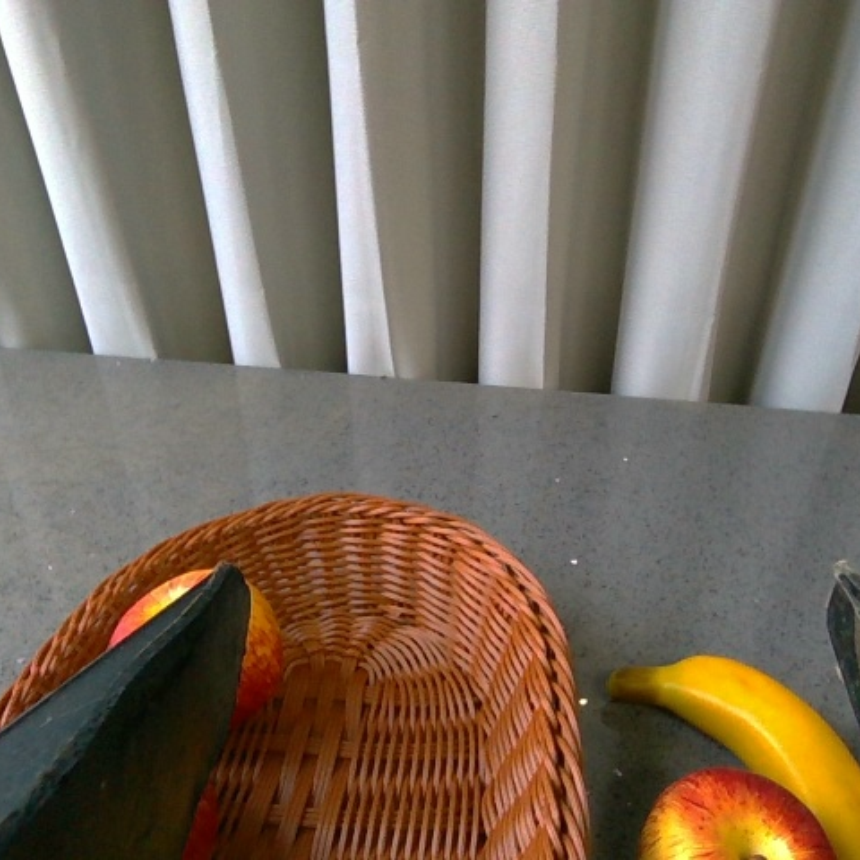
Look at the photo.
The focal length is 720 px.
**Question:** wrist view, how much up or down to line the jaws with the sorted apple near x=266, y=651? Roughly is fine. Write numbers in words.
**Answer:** Seventeen centimetres down

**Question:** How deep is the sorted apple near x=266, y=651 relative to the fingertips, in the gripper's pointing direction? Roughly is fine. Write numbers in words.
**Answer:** Fifteen centimetres

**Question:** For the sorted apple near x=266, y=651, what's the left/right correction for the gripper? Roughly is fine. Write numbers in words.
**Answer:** Ten centimetres to the left

